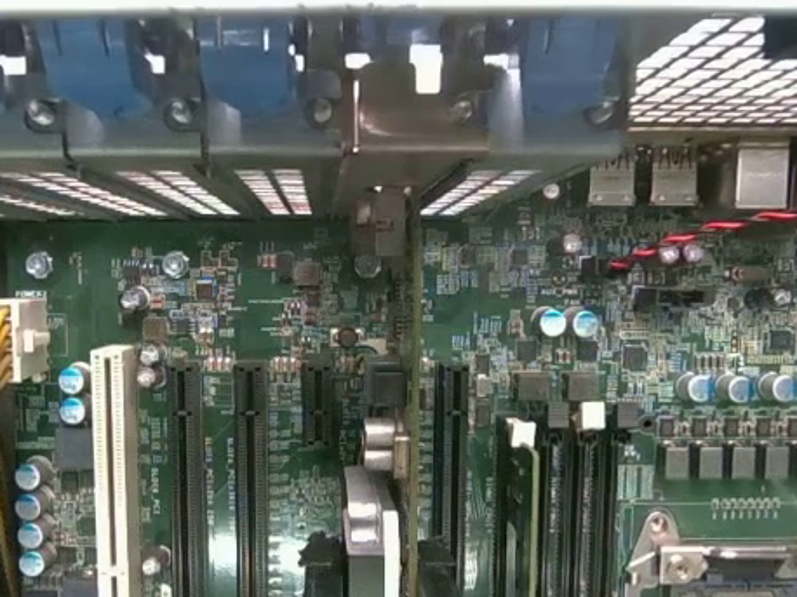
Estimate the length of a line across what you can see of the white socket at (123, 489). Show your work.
True size ≈ 1.4 cm
Opposite edges: (95, 490), (140, 489)
Size in pixels = √((140 - 95)² + (490 - 489)²) = 45 px
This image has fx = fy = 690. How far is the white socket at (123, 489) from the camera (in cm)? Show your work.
Distance = focal length × true size / size in pixels = 690 × 1.4 / 45 = 21.5 cm
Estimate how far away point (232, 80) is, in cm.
9.0
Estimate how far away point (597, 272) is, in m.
0.21
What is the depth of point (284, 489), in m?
0.21
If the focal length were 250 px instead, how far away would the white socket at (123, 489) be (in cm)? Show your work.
Distance = focal length × true size / size in pixels = 250 × 1.4 / 45 = 7.8 cm
